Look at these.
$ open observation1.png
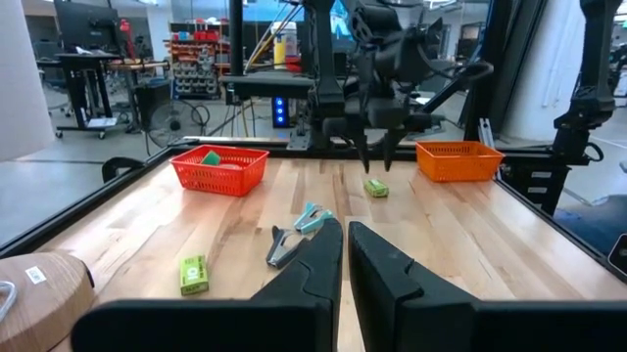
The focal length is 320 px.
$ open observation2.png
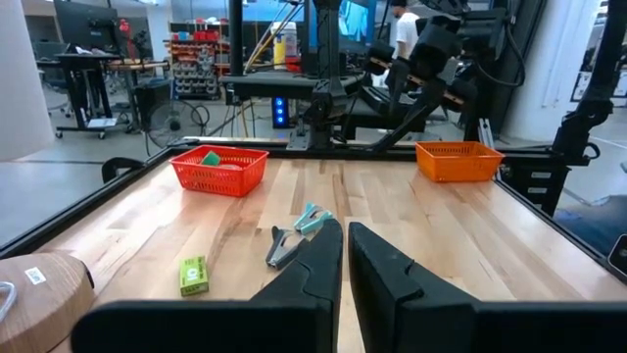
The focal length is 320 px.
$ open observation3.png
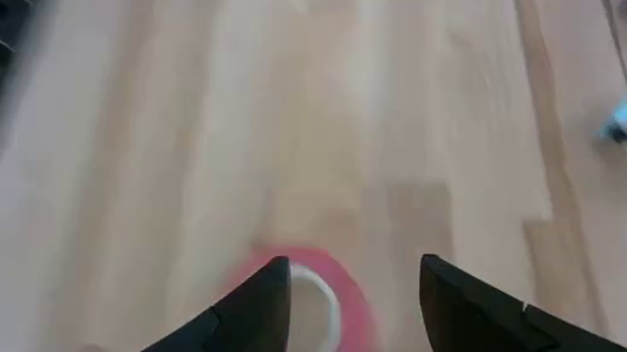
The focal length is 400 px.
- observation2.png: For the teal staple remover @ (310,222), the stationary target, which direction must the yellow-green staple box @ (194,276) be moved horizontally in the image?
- Right
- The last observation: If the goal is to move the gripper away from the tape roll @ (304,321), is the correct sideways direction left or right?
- Right
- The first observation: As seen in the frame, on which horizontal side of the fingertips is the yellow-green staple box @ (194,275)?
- Left
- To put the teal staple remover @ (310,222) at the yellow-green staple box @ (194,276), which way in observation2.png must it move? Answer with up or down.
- Down
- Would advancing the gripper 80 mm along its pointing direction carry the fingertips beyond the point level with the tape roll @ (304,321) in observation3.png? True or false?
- True
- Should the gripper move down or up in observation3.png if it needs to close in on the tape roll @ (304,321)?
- Down
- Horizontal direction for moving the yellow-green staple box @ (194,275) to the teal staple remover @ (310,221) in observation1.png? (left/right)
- Right
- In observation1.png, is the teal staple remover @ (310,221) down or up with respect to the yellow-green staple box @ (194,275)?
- Up
